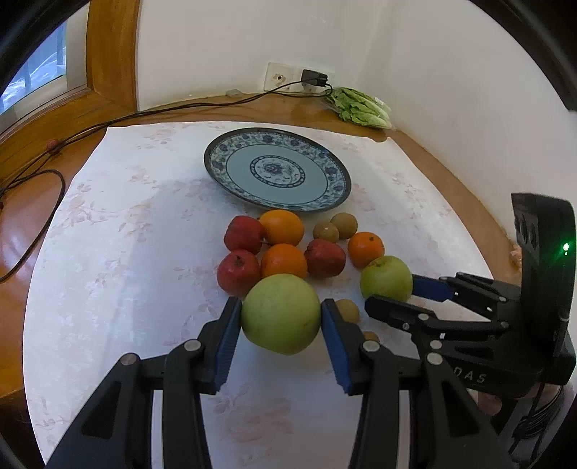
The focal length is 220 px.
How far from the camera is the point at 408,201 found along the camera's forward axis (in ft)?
0.99

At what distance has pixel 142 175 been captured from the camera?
0.21m

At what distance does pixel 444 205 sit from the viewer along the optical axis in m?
0.33

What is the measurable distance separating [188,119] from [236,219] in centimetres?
29.8

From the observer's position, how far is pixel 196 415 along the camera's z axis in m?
0.05

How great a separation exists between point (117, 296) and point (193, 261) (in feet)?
0.23

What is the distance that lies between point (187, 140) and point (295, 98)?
39.3 cm

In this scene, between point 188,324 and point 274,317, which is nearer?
point 274,317

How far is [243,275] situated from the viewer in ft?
0.47

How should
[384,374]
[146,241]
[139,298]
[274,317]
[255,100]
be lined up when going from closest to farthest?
[384,374], [274,317], [139,298], [146,241], [255,100]

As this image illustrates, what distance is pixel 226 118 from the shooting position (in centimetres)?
35.7

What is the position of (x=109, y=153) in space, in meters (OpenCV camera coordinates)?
(-0.246, -0.135, 0.226)

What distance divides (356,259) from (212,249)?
0.407 ft

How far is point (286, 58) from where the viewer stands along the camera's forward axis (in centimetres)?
44.0

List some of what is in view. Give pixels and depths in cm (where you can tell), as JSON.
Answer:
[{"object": "black cable", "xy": [180, 106]}, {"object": "small brown fruit", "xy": [348, 310], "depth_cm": 15.2}, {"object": "green apple", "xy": [280, 313], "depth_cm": 10.2}, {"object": "blue patterned plate", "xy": [278, 168], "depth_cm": 26.0}]

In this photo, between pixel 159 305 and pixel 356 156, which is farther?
pixel 356 156

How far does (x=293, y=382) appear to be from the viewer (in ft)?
0.43

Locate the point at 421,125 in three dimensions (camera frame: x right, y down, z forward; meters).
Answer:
(0.470, -0.414, 0.558)
